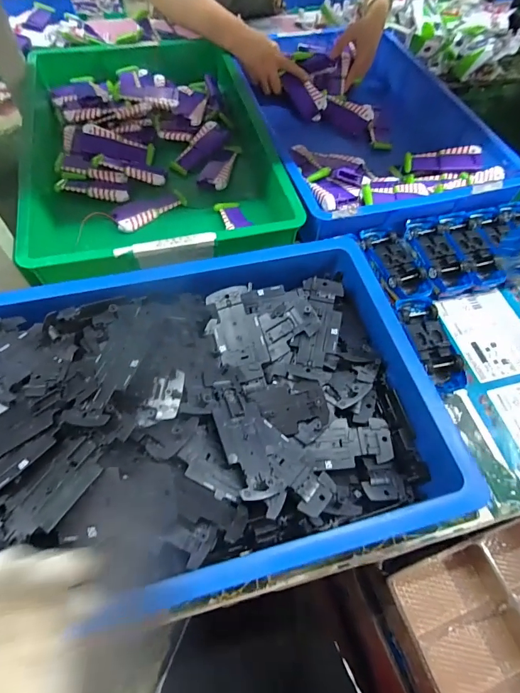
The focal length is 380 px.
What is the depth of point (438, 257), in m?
0.547
